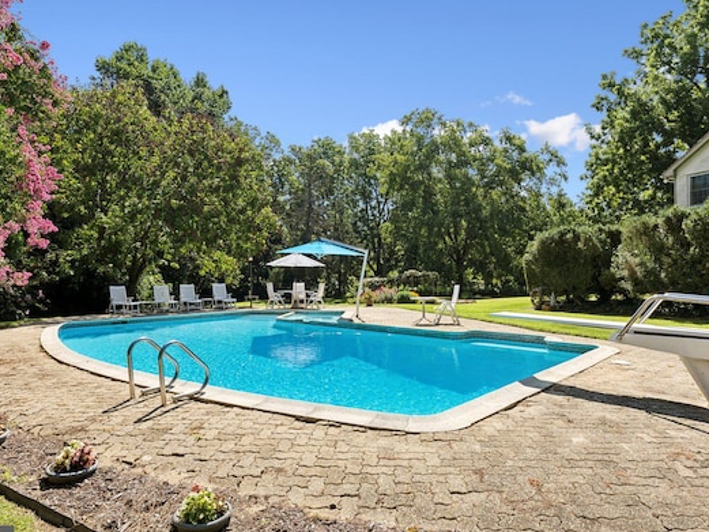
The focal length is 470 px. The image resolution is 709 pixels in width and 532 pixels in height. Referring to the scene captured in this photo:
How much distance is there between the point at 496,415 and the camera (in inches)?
192

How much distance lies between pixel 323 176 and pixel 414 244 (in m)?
8.21

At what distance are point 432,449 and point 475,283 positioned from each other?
93.3ft

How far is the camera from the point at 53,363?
7.74 meters

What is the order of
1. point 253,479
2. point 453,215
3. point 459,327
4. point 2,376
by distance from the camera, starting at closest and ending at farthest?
point 253,479
point 2,376
point 459,327
point 453,215

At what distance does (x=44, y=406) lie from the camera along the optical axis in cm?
533

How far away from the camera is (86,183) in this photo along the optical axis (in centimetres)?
1677

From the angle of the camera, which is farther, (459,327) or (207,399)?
(459,327)

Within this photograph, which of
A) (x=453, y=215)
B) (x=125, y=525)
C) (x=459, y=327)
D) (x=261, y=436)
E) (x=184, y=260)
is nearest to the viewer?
(x=125, y=525)

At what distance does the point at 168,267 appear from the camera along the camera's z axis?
71.4 feet

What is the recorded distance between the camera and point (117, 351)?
10.8 meters

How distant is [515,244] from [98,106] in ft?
77.9

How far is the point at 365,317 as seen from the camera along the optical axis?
15320 millimetres

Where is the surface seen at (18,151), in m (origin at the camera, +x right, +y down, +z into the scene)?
(-5.96, -2.03, 8.38)

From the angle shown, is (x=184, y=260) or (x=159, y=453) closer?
(x=159, y=453)

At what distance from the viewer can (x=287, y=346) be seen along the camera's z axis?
11690 millimetres

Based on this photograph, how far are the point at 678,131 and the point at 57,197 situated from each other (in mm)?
26252

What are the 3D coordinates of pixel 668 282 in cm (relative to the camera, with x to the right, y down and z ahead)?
(867, 45, 1299)

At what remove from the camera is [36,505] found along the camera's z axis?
311 cm

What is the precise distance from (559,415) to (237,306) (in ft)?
58.8

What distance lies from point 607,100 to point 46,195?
2654cm

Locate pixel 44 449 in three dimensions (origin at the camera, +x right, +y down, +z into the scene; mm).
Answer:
(-2646, 1567, 4028)
